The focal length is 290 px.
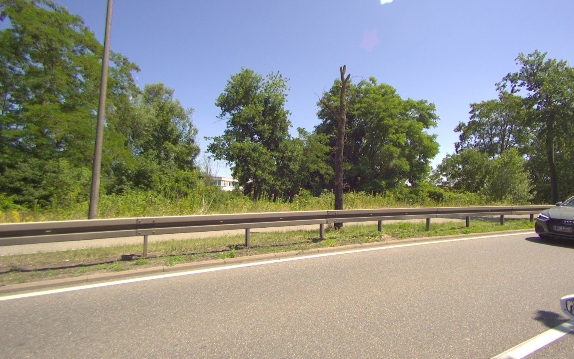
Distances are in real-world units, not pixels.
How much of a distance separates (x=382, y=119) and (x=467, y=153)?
44.3 feet

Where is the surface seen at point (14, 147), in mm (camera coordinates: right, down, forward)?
(-13148, -1565, 14074)

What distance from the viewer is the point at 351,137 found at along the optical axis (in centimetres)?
2516

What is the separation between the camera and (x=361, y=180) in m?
23.7

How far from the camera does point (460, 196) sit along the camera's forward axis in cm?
2221

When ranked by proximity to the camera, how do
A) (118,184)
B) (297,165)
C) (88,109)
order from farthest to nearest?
1. (297,165)
2. (118,184)
3. (88,109)

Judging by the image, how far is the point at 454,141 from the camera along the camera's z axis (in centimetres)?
4058

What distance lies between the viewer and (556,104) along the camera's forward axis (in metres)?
13.5

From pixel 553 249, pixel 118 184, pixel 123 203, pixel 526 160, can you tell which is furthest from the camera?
pixel 526 160

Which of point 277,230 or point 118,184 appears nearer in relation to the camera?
point 277,230

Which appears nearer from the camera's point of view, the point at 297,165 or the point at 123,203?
the point at 123,203

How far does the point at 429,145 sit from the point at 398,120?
10.4 ft

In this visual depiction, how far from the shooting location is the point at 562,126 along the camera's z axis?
13669 mm

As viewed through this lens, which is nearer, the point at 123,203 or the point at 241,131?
the point at 123,203

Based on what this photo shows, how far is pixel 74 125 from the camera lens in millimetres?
14548

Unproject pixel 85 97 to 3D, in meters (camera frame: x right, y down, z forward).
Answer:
(-11.72, -4.62, 16.91)

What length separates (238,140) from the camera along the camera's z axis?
872 inches

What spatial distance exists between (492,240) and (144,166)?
773 inches

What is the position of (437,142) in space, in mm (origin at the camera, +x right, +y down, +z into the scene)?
(14231, -3565, 28253)

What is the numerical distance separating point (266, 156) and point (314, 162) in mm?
5574

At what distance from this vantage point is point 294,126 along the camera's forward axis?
83.0ft

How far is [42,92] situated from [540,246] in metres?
20.8

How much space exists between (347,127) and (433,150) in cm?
841
